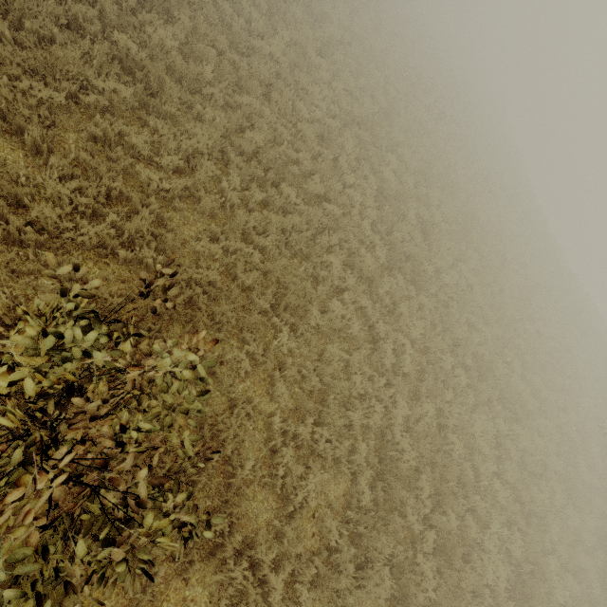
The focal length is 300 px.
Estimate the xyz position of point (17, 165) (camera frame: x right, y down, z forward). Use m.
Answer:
(-3.99, -1.92, 4.23)

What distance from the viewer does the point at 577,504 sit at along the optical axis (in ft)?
34.0

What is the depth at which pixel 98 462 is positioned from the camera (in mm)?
1940

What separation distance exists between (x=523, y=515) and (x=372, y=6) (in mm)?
29005

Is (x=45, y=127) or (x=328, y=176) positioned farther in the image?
(x=328, y=176)

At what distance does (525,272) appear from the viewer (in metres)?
19.0

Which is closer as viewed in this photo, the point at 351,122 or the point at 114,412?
the point at 114,412

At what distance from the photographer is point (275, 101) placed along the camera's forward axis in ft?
30.2

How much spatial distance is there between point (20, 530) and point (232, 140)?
7.16 metres

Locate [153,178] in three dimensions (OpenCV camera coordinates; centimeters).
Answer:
(-251, -208, 507)

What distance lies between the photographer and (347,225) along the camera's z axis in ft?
28.2

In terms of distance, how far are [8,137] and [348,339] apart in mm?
6935

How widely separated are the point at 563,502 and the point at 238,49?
16.4 metres

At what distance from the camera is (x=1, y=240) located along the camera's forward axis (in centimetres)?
391

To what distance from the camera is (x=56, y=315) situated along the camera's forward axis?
271 centimetres

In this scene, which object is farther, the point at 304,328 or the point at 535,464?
the point at 535,464

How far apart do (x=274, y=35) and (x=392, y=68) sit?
34.5 feet

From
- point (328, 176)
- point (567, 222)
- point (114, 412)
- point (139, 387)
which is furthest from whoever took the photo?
point (567, 222)

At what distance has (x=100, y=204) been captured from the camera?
461 cm

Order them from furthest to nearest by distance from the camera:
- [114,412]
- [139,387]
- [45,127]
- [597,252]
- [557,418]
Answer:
[597,252] > [557,418] > [45,127] > [114,412] > [139,387]

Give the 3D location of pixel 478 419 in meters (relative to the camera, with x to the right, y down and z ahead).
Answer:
(5.04, 3.34, 8.73)
